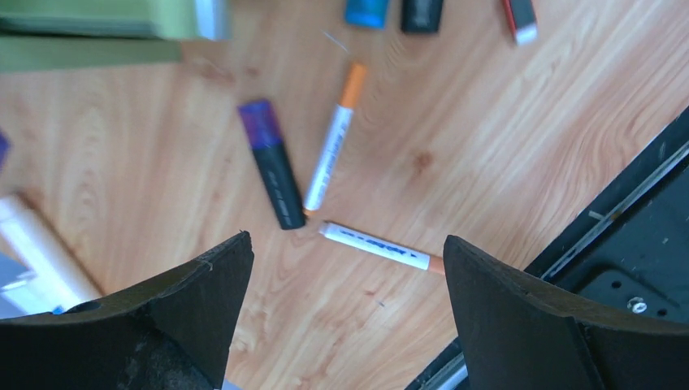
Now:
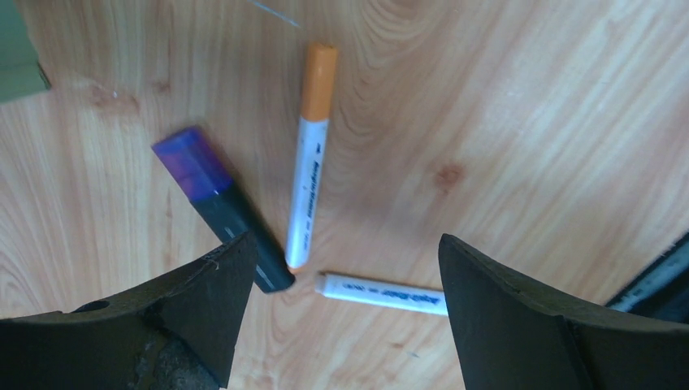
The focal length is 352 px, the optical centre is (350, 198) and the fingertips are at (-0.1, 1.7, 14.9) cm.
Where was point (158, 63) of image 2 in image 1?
[255, 56]
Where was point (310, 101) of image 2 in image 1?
[345, 94]
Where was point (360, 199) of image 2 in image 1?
[363, 168]
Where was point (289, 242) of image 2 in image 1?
[309, 191]
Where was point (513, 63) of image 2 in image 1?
[469, 93]
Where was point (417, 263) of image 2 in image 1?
[394, 224]
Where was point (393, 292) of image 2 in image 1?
[374, 242]
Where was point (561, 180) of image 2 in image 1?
[494, 174]
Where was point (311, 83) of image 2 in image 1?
[348, 84]
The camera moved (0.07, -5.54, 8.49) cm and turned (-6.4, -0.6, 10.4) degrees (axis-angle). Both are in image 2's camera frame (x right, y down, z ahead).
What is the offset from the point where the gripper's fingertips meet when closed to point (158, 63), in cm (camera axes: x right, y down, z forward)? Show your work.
In image 1: (255, 56)
Lens distortion: small
With the camera's turn undone = (255, 56) rotated by (6.4, 0.6, -10.4) degrees = (225, 29)
Disparity in x = 225 − 158 = 67 px
Pixels from centre = 225 − 350 = -125 px
Depth = (focal length × move right − pixels from centre × move ahead) / disparity = (352 × 0.07 − (-125) × 8.49) / 67 = (24.64 − (-1061.25)) / 67 = 1085.89 / 67 = 16.2 cm
Right of the camera = (x − centre x) × depth / focal length = (158 − 350) × 16.2 / 352 = -8.8 cm
Down from the camera = (y − centre y) × depth / focal length = (63 − 198) × 16.2 / 352 = -6.2 cm
From the fingertips = (right, down, depth) − fingertips = (-8.8, -6.2, 16.2) − (-0.1, 1.7, 14.9) = (-8.7, -7.9, 1.3) cm
If I closed now, would that point be between the fingertips? no
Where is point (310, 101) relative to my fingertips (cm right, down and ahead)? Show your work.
In image 1: (345, 94)
Lens distortion: small
With the camera's turn undone = (345, 94) rotated by (6.4, 0.6, -10.4) degrees = (325, 52)
Disparity in y = 52 − 101 = -49 px
Pixels from centre = 52 − 198 = -146 px
Depth = (focal length × move down − pixels from centre × move ahead) / disparity = (352 × (-5.54) − (-146) × 8.49) / (-49) = (-1950.08 − (-1239.54)) / (-49) = -710.54 / (-49) = 14.5 cm
Right of the camera = (x − centre x) × depth / focal length = (310 − 350) × 14.5 / 352 = -1.6 cm
Down from the camera = (y − centre y) × depth / focal length = (101 − 198) × 14.5 / 352 = -4.0 cm
From the fingertips = (right, down, depth) − fingertips = (-1.6, -4.0, 14.5) − (-0.1, 1.7, 14.9) = (-1.5, -5.7, -0.4) cm
If I closed now, would that point be between the fingertips? no
